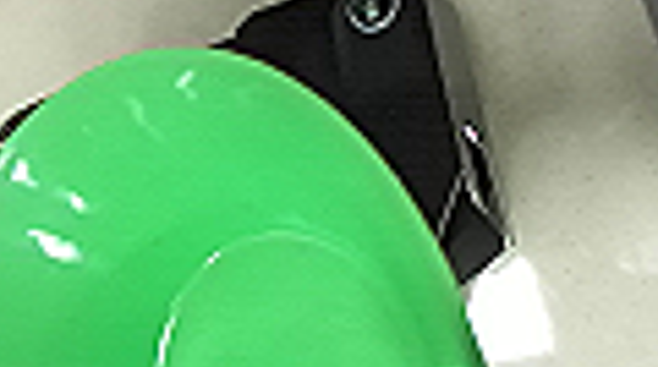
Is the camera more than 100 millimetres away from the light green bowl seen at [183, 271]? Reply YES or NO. YES
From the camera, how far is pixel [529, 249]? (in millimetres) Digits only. 718
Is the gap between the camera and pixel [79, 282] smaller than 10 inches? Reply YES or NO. YES
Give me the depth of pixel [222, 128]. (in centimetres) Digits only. 16.8
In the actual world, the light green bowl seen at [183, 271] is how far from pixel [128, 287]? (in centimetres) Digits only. 2.0
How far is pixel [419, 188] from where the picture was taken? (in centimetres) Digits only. 47.3
